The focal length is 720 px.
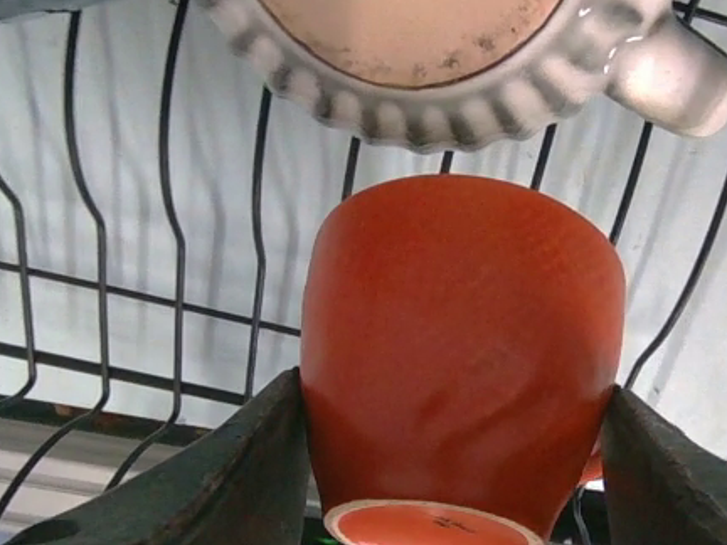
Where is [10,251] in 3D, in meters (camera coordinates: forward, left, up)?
(0.290, 0.128, 0.007)

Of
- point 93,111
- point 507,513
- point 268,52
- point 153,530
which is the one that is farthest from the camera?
point 93,111

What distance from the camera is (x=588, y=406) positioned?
0.120m

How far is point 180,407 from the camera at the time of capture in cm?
28.9

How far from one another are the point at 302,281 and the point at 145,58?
89mm

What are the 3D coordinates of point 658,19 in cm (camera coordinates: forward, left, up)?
(12.6, -5.3, 4.6)

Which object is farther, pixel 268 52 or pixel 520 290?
pixel 268 52

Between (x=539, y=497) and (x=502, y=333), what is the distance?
29mm

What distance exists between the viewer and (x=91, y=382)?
1.040 ft

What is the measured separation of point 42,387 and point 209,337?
0.082 metres

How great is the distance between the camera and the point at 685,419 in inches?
10.73

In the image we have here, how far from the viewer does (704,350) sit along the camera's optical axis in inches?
10.05

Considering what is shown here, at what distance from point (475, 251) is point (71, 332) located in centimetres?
23.1

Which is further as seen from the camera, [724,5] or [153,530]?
[724,5]

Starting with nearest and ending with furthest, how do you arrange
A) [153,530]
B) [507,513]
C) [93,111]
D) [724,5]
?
[153,530] → [507,513] → [724,5] → [93,111]

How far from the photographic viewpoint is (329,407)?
0.124 metres

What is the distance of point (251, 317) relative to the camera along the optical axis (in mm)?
286

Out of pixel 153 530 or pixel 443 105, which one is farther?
pixel 443 105

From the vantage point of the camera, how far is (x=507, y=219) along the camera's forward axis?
119mm

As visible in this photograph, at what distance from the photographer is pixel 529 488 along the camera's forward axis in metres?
0.114

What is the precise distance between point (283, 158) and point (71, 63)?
0.067 metres

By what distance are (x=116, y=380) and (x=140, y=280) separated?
5.5 cm

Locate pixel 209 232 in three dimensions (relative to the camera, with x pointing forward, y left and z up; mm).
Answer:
(270, 53, 14)
